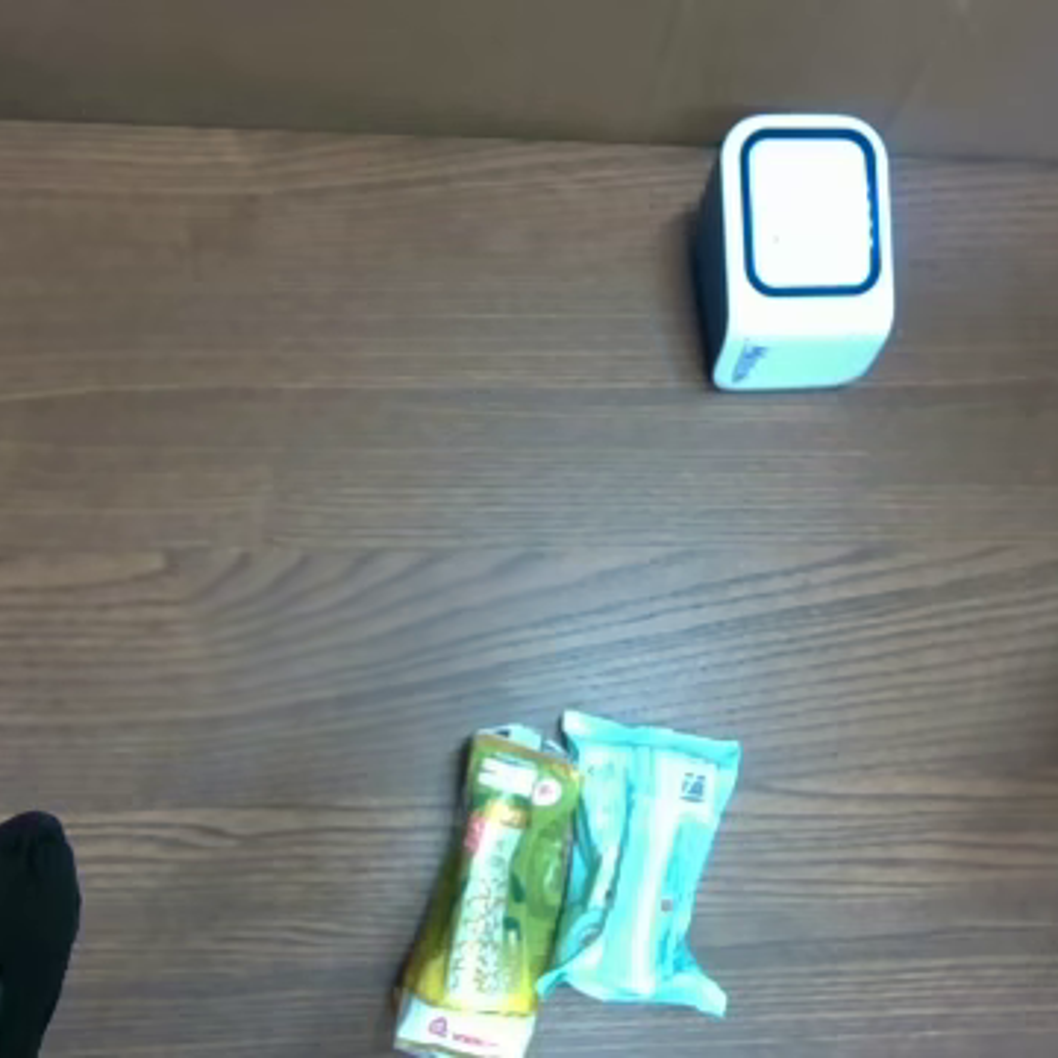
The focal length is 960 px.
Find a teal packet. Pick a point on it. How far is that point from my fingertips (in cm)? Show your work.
Where the fingertips would meet: pixel (552, 869), depth ≈ 9.5 cm
Teal packet: pixel (656, 774), depth ≈ 44.6 cm
Ahead = object depth - fingertip depth = 44.6 - 9.5 = 35.1 cm
Right of the fingertips ≈ 4.5 cm
Down from the fingertips ≈ 7.9 cm
Straight-line distance = √(ahead² + right² + down²) = √(35.1² + 4.5² + 7.9²) = 36.3 cm
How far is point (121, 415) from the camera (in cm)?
48.9
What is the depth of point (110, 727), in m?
0.443
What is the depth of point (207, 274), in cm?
51.7
